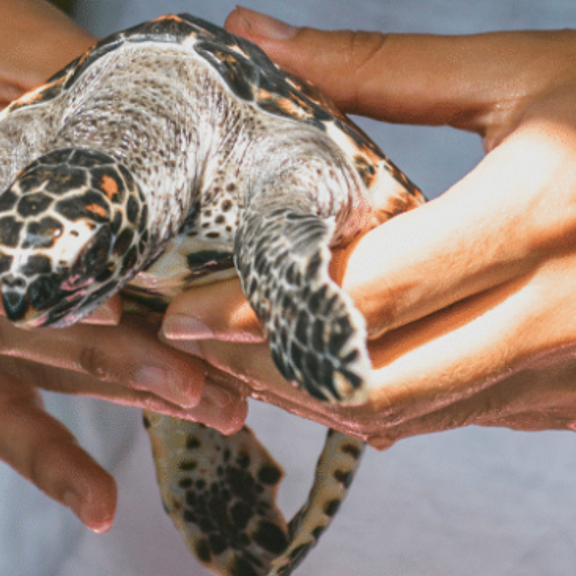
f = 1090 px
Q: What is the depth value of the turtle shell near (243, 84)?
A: roughly 9.3 inches
